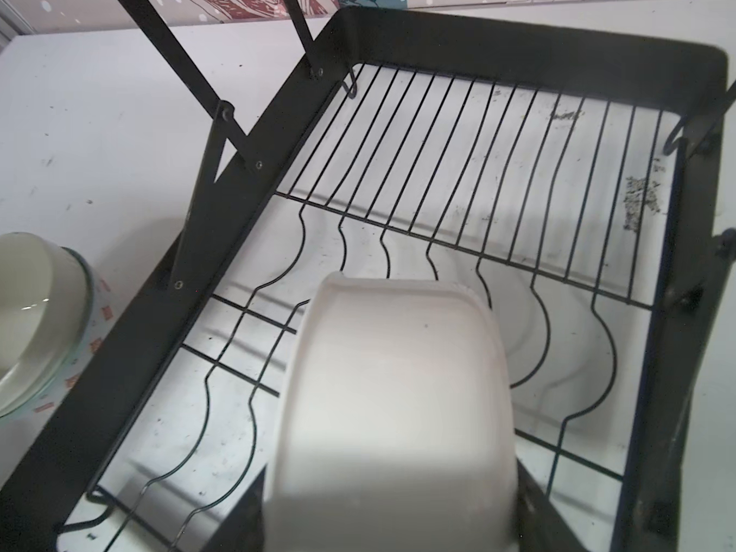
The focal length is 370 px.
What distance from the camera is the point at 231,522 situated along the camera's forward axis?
7.6 cm

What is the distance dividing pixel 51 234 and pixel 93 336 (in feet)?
0.64

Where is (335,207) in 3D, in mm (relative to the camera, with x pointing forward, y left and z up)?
(304, 25, 54)

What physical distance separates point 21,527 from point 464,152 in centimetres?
34.8

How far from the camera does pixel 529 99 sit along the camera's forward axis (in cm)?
29.1

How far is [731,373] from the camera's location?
198 millimetres

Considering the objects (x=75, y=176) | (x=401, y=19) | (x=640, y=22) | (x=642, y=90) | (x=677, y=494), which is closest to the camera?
(x=677, y=494)

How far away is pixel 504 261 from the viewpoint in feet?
0.76

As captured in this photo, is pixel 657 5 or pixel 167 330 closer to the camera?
pixel 167 330

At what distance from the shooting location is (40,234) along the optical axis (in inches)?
15.21

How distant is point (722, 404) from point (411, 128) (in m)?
0.27

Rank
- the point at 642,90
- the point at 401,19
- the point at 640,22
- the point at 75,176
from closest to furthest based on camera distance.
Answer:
the point at 642,90 → the point at 401,19 → the point at 640,22 → the point at 75,176

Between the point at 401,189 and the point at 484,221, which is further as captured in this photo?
the point at 401,189

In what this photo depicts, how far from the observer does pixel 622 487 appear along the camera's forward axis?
17.9 cm

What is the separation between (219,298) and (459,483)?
0.24m

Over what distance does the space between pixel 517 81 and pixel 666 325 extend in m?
0.20

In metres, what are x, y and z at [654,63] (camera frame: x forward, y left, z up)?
(0.226, -0.192, 0.133)

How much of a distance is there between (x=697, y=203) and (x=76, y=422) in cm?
36.4

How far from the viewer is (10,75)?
0.54 meters

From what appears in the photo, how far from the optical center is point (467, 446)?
77 millimetres

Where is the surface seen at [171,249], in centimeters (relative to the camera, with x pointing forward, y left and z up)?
(24.1, 12.3, 1.6)

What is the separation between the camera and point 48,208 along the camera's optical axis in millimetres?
400

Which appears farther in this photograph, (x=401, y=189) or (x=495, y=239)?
(x=401, y=189)
